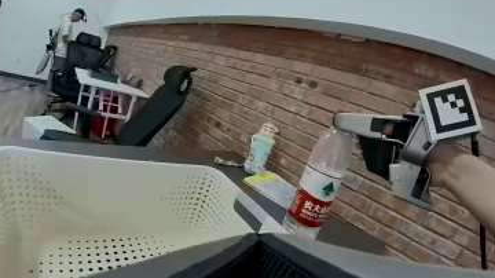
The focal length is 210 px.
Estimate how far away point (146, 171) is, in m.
0.315
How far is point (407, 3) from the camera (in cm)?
53.4
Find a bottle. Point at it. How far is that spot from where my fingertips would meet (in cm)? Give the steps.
Where the fingertips would meet: pixel (269, 228), depth ≈ 11.0 cm
Bottle: pixel (318, 186), depth ≈ 31.3 cm
Ahead = object depth - fingertip depth = 31.3 - 11.0 = 20.3 cm
Right of the fingertips ≈ 9.1 cm
Down from the fingertips ≈ 3.1 cm
Total distance = √(ahead² + right² + down²) = √(20.3² + 9.1² + 3.1²) = 22.5 cm
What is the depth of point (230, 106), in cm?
114.2
